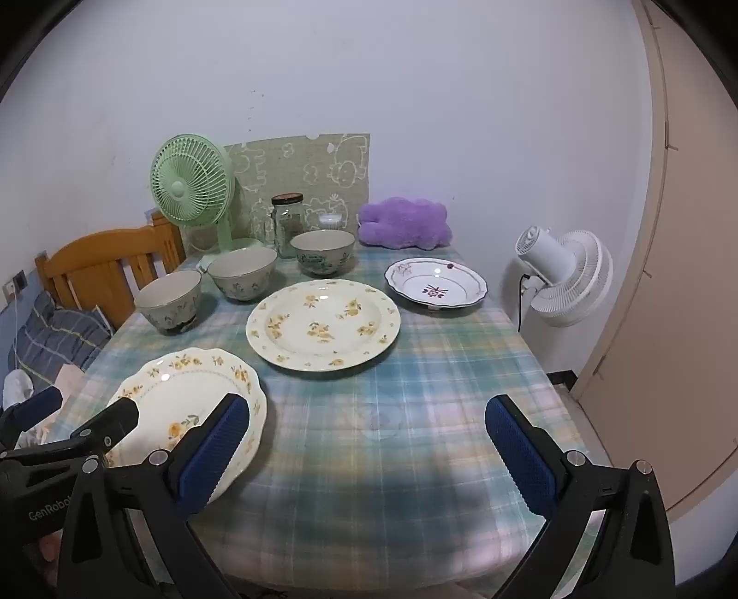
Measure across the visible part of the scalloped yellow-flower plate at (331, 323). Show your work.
Actual size ≈ 20.4 cm
Edges: (246, 330), (400, 320)
Size in pixels = sqrt((400 - 246)^2 + (330 - 320)^2) = 154 px
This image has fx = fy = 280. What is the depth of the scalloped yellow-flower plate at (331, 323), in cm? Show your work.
Distance from the camera = focal length * actual size / size in pixels = 280 * 20.4 / 154 = 37.1 cm
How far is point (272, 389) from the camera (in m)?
0.311
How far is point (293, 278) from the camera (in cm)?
54.4
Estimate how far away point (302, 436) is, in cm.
26.2
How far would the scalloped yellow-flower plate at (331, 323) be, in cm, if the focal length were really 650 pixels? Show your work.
Distance from the camera = focal length * actual size / size in pixels = 650 * 20.4 / 154 = 86.1 cm
